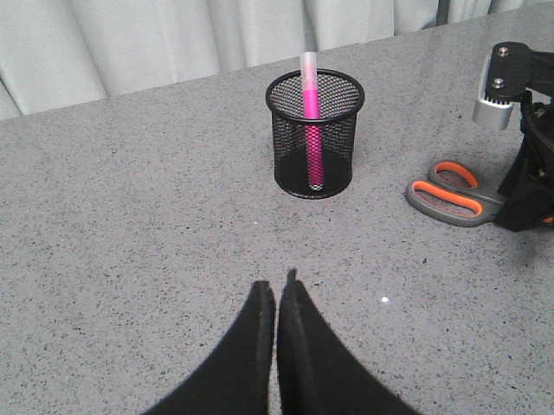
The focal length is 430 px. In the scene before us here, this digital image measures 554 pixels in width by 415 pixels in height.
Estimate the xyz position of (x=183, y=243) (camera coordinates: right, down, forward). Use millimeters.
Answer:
(-84, 48, 383)

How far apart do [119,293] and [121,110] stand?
27.6cm

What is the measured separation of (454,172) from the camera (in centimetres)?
43.1

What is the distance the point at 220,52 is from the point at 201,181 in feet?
0.778

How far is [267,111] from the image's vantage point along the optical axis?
1.750ft

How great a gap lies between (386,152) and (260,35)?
0.255m

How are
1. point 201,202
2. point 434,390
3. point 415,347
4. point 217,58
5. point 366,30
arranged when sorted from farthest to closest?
point 366,30, point 217,58, point 201,202, point 415,347, point 434,390

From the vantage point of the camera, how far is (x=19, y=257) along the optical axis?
378 mm

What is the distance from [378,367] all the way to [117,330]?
0.635 feet

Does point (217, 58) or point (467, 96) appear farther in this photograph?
point (217, 58)

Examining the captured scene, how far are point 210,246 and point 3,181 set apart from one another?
247mm

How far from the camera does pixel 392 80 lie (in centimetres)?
57.4

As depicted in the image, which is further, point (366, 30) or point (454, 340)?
point (366, 30)

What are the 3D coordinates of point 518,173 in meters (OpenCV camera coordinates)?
(0.200, -0.014, 0.359)

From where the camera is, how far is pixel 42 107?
54.2 cm

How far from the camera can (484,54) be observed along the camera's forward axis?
2.022 feet

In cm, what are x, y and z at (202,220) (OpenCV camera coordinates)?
(-7.0, 2.8, 40.3)

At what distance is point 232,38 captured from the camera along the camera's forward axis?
0.593m

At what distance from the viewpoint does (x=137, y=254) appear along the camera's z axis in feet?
1.233

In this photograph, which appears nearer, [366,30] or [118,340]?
[118,340]

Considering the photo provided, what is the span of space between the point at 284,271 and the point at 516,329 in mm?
178

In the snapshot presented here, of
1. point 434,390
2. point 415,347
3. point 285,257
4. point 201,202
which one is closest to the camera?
point 434,390

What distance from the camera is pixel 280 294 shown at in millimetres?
101
